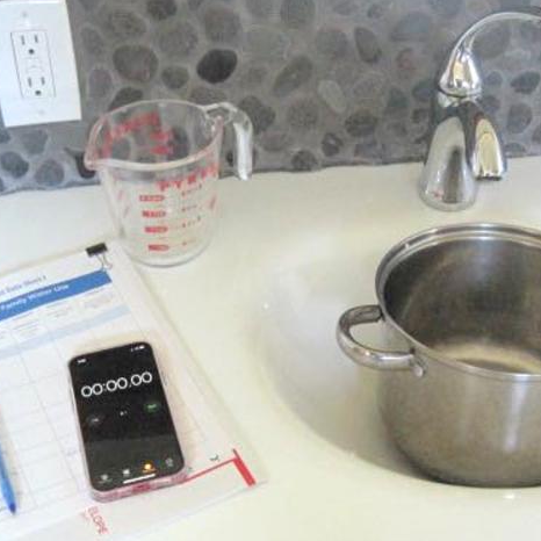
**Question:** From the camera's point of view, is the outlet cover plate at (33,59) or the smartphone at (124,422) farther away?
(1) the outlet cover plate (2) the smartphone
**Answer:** (1) the outlet cover plate

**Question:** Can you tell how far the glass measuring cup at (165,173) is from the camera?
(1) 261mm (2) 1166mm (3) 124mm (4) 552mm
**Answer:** (2) 1166mm

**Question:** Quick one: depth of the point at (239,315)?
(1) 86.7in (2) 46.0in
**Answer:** (2) 46.0in

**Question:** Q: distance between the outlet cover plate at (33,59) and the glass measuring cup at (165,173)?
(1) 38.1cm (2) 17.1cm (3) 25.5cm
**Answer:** (2) 17.1cm

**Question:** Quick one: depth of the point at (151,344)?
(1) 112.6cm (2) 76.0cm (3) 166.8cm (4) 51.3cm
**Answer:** (1) 112.6cm

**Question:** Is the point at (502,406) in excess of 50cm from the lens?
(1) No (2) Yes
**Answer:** (2) Yes

